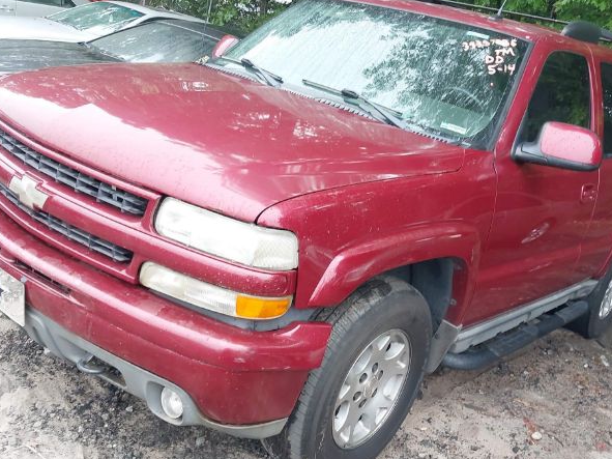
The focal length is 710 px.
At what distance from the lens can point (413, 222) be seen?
2.69 m

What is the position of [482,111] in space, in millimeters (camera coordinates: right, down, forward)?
(821, -551, 3261)

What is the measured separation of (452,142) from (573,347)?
2.74 meters

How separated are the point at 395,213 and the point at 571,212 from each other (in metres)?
1.61

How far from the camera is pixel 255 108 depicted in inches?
119

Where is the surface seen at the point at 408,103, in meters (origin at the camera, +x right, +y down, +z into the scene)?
(0.49, -0.60, 3.34)

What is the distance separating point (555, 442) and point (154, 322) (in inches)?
97.6

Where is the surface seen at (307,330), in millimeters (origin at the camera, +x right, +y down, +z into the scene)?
(4, 344, 2420)

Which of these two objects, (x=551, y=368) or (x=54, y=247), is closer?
(x=54, y=247)

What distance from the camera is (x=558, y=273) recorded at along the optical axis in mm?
4052

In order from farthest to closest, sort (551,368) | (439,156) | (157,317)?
(551,368) > (439,156) > (157,317)

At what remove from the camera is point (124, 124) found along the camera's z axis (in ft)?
8.53

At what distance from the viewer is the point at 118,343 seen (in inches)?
95.8

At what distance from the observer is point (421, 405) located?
3.82 metres

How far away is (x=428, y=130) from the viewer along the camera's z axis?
3.20 meters

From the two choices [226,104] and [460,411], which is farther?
[460,411]

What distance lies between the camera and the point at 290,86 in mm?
3541

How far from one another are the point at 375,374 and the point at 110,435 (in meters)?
1.16

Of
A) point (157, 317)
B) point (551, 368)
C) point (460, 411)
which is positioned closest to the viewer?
point (157, 317)

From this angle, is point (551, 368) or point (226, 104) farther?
point (551, 368)

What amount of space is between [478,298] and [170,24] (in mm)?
5528

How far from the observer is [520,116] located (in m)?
3.25

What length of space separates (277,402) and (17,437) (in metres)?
1.21
